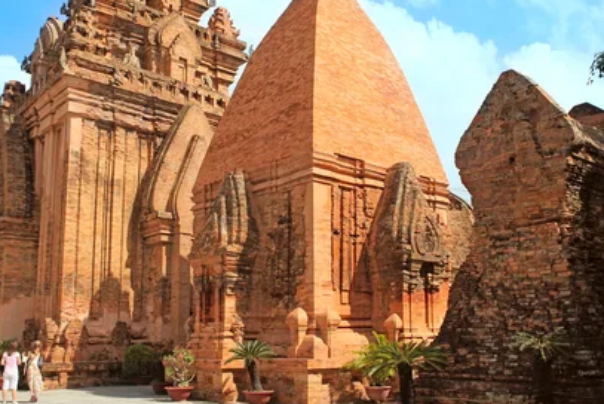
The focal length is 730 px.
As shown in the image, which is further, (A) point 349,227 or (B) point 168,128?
(B) point 168,128

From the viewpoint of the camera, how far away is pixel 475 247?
1067cm

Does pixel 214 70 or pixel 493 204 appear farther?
pixel 214 70

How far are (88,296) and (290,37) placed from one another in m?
9.80

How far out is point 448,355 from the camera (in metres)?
10.3

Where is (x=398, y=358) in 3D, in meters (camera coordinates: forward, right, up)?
(10.35, 1.37, -2.21)

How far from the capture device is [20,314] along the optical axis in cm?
2333

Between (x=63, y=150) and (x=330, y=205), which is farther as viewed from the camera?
(x=63, y=150)

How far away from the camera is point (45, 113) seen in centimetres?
2384

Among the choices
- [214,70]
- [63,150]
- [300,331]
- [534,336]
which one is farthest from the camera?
[214,70]

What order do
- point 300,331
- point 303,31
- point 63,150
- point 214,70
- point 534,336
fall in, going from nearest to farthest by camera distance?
point 534,336
point 300,331
point 303,31
point 63,150
point 214,70

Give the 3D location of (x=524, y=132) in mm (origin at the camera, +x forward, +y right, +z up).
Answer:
(10142, 3140, 973)

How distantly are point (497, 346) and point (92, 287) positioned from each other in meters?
14.9

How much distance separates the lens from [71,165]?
21.8 meters

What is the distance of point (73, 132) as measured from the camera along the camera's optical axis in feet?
72.6

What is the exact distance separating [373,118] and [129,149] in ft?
32.4

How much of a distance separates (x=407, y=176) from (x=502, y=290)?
19.4ft

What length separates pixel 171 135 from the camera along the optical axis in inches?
906

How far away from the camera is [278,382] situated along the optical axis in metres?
14.1

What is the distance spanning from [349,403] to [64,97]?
13733 mm

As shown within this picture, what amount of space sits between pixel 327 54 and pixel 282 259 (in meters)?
4.78

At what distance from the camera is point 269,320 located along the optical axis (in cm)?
1547

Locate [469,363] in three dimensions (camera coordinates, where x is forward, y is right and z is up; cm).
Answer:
(993, 229, -219)
